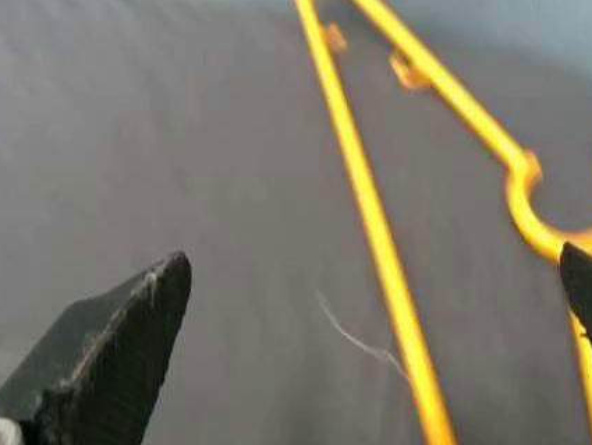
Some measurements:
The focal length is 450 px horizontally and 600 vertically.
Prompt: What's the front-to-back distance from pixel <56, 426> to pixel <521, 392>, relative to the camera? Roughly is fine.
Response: about 133 mm

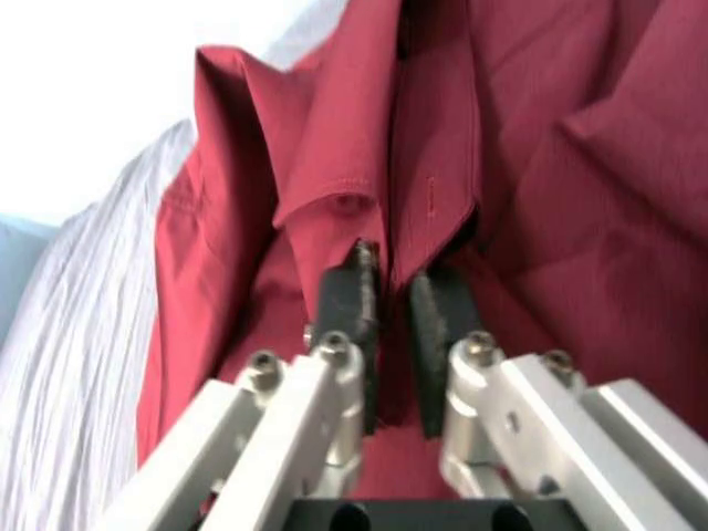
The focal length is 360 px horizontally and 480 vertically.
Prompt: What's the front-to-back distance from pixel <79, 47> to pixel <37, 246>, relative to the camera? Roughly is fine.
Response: about 461 mm

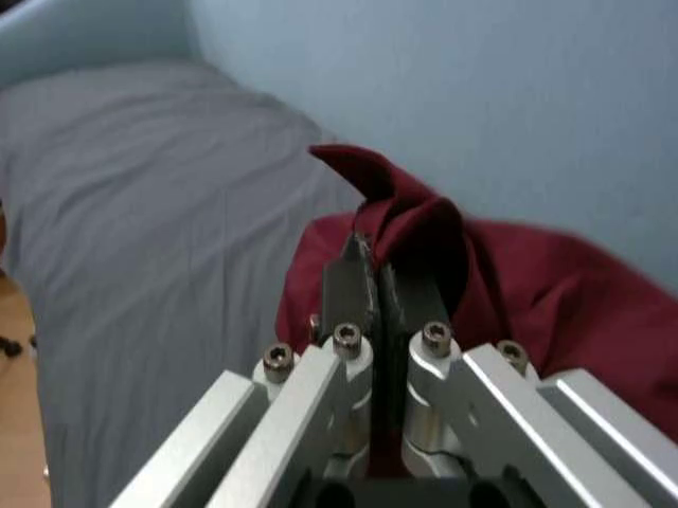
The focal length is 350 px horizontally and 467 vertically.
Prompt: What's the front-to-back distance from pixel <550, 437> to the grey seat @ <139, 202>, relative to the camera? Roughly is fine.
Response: about 453 mm

